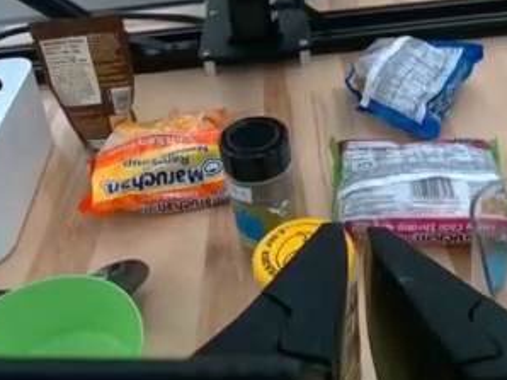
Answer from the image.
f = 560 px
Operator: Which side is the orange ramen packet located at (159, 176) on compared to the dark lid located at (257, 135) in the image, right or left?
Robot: left
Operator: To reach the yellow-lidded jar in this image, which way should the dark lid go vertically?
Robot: down
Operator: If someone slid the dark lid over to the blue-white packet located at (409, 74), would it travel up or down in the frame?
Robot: up
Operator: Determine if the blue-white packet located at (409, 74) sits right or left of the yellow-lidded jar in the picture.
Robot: right
